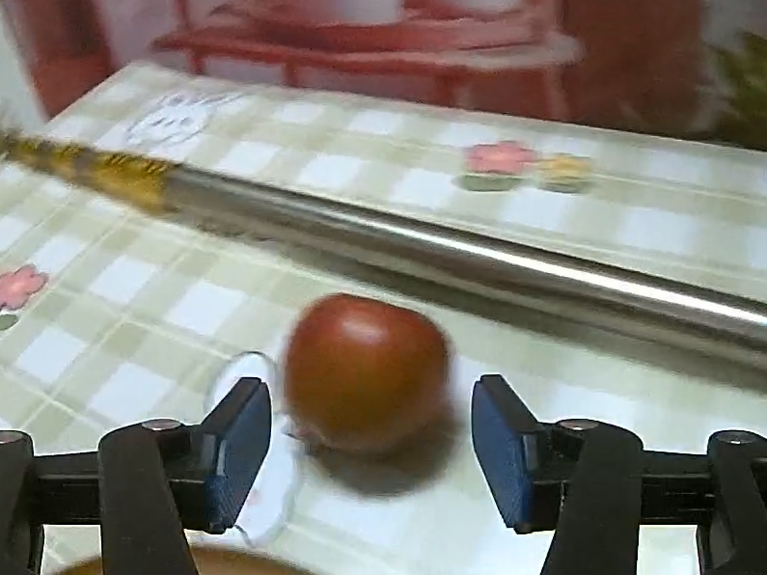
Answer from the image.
Query: What does the red apple at column 369, row 369 measure across? Tell me briefly.
Result: The red apple at column 369, row 369: about 6.4 cm.
Query: What's the distance from my viewpoint to the red apple at column 369, row 369? Tell me briefly.
Result: Close to 24.9 cm.
